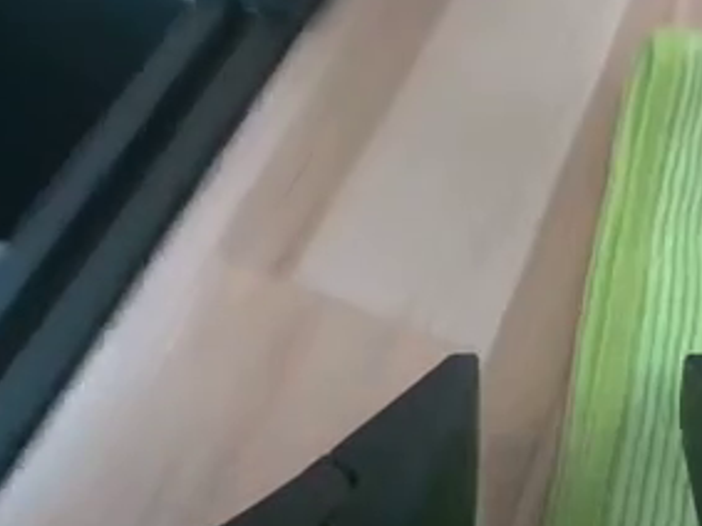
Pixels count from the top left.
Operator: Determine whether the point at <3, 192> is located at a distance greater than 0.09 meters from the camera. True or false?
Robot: true
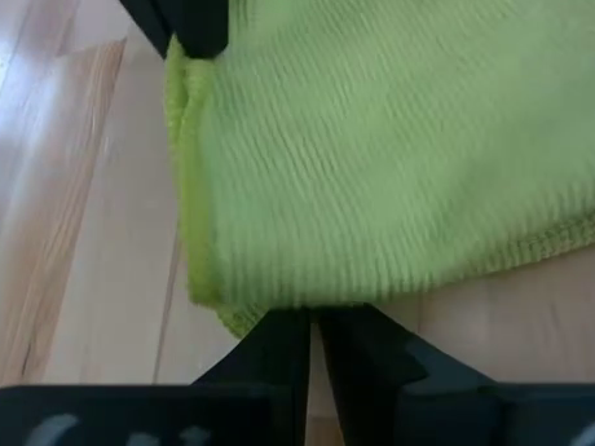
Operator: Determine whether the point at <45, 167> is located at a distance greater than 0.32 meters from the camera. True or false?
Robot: false
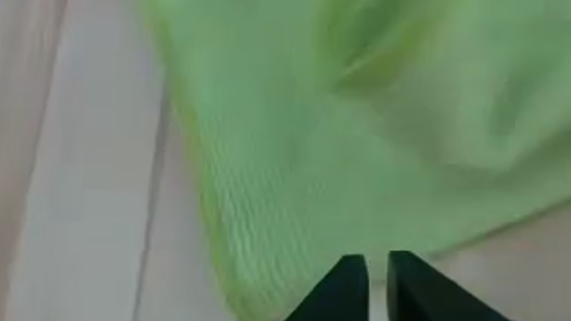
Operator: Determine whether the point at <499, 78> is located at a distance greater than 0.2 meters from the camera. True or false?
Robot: false
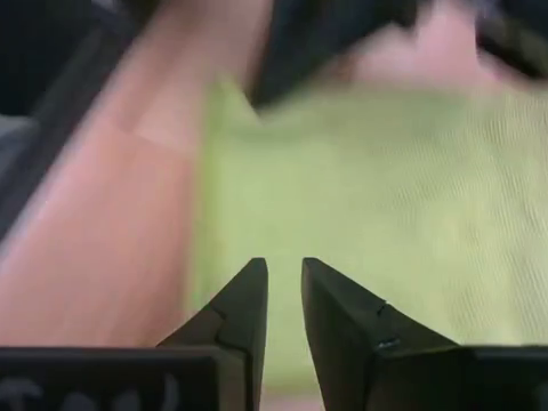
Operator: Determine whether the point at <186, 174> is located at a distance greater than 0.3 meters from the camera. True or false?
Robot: false
